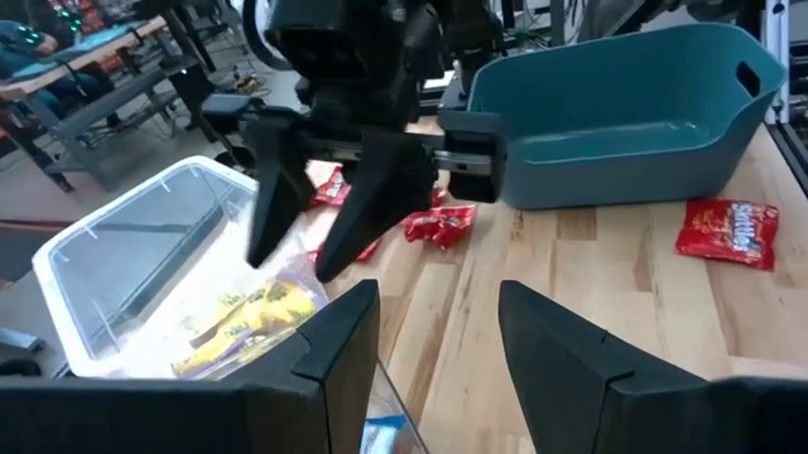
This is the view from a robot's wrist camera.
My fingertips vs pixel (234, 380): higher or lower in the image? Higher.
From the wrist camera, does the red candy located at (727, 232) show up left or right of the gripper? Right!
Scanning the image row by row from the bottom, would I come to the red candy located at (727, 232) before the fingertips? No.
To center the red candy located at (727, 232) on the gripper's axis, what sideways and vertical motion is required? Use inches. 11.2 inches right and 2.9 inches down.
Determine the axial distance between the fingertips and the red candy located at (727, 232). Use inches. 10.1 inches forward.
